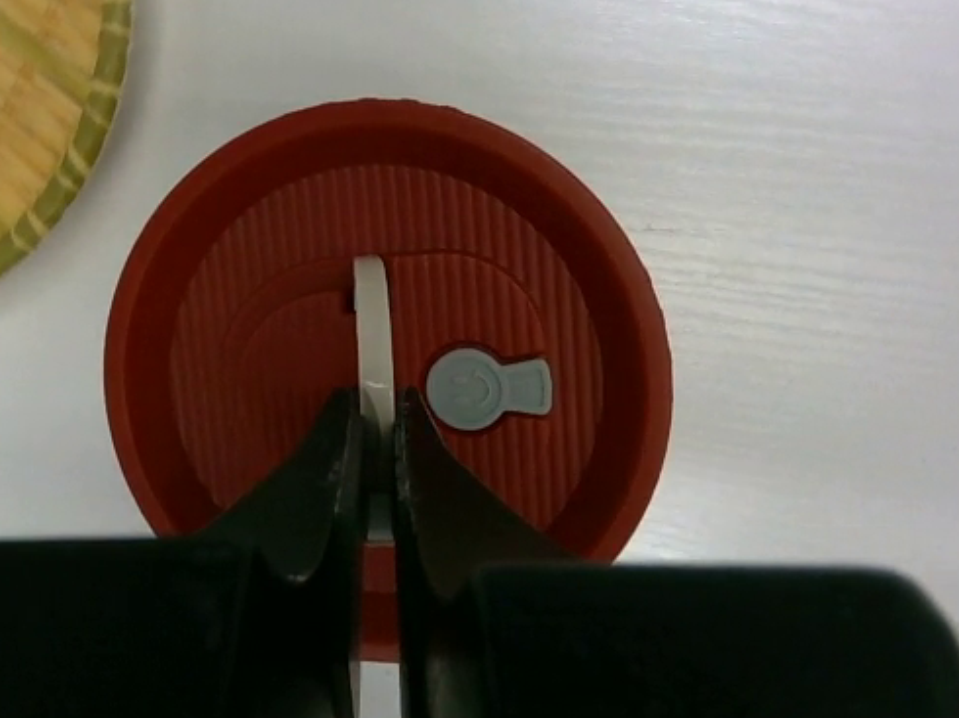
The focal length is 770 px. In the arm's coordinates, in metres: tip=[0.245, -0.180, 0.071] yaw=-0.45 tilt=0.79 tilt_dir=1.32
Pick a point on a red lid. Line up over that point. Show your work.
Red lid: at (229, 339)
Going straight down, the gripper lands at: (426, 355)
Error right in the picture ~ -0.032 m
Error up in the picture ~ 0.012 m
Picture right, in the arm's axes = (cos(yaw), sin(yaw)) = (cos(-0.45), sin(-0.45)) = (0.900, -0.435)
Picture up, in the arm's axes = (-sin(yaw), cos(yaw)) = (0.435, 0.900)
Move = error right * picture right + error up * picture up = -0.032 * (0.900, -0.435) + 0.012 * (0.435, 0.900) = (-0.024, 0.025) m
New position = tip + move = (0.245, -0.180) + (-0.024, 0.025) = (0.221, -0.155) m
Distance to move = sqrt((-0.024)**2 + 0.025**2) = 0.035 m
Lined up to begin with (within 0.02 m)? 0.035 >= 0.02, so no
